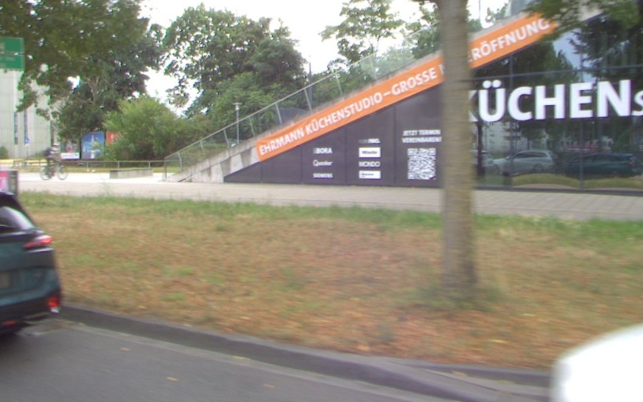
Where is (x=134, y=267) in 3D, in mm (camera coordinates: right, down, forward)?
(-2407, 814, 7897)

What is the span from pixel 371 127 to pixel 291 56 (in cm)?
3790

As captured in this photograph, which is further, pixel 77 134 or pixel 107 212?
pixel 77 134

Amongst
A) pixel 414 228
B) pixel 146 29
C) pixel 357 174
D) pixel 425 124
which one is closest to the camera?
pixel 414 228

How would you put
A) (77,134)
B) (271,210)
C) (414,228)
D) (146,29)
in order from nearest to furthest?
1. (414,228)
2. (146,29)
3. (271,210)
4. (77,134)

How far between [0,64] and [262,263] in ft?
14.1

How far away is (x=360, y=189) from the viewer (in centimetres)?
2054

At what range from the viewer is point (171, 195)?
19.7 meters

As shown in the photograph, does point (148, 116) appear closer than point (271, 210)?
No

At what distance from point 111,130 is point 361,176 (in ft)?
135

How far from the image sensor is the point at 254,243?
31.4 feet

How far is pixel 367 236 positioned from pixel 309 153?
1283 centimetres

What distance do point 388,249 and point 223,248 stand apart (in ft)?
8.04

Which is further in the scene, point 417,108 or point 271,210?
point 417,108

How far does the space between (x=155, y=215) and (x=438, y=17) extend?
362 inches

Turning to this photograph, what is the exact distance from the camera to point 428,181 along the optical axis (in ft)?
65.4

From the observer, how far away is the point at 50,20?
385 inches

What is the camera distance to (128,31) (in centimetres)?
1120

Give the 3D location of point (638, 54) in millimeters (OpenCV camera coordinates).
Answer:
(14255, -6298, 26977)

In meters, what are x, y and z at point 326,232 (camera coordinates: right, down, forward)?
(0.10, 0.52, 10.61)

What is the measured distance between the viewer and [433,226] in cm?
1097

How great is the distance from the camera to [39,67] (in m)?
11.3

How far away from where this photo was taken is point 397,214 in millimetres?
12602
